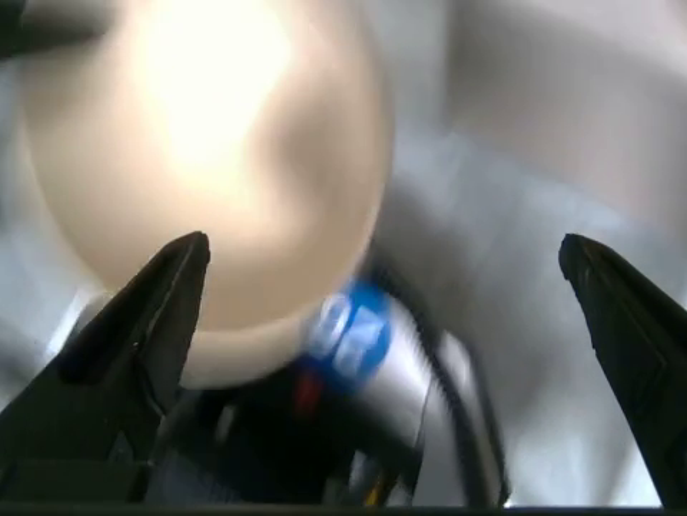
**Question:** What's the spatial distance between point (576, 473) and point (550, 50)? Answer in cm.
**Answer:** 57.1 cm

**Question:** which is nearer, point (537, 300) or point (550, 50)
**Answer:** point (550, 50)

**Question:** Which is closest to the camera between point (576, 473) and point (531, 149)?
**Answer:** point (531, 149)

